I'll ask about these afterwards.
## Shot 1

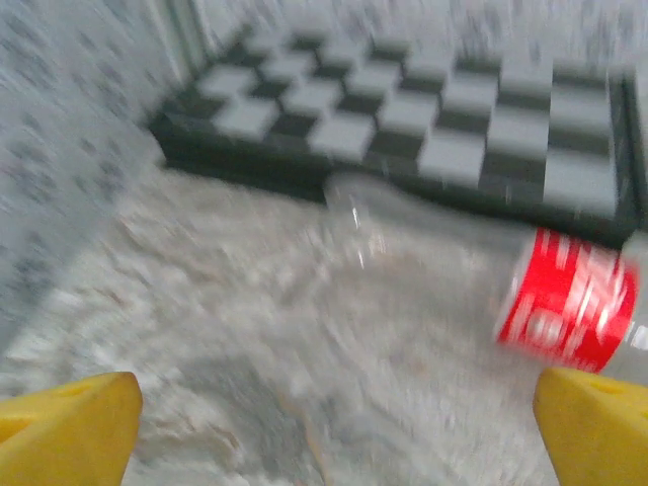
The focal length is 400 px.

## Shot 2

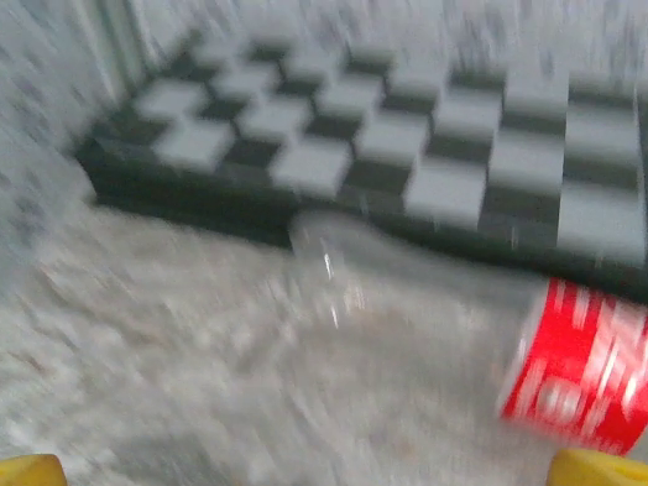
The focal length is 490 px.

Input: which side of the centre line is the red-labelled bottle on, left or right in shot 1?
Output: right
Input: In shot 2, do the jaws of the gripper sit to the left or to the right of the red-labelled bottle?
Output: left
